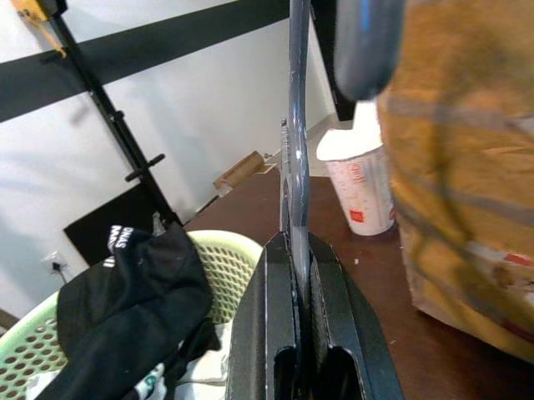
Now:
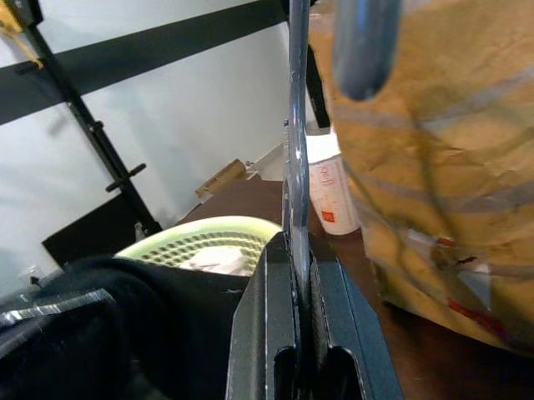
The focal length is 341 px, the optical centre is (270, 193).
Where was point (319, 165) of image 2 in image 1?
[350, 162]
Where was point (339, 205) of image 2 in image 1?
[369, 204]
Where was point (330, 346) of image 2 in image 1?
on the gripper
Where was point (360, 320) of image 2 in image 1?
on the gripper
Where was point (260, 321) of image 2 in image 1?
on the gripper
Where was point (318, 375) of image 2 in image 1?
on the gripper
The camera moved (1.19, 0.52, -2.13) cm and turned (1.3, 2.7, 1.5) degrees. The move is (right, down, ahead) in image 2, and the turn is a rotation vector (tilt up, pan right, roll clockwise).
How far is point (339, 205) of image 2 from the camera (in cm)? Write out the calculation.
Same point in image 1: (369, 204)
Lens distortion: small
With the camera's turn undone = (369, 204) rotated by (-1.3, -2.7, -1.5) degrees = (352, 209)
Shift in x = 352 - 339 = 13 px
Pixels from centre = 352 - 270 = 82 px
Depth = (focal length · move right - pixels from centre · move ahead) / shift = (341 · 1.19 - 82 · (-2.13)) / 13 = (405.79 - (-174.66)) / 13 = 580.45 / 13 = 44.7 cm
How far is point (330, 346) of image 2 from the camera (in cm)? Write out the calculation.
Same point in image 1: it moves with the camera, so can't triangulate
Depth by eye ≈ 6.4 cm
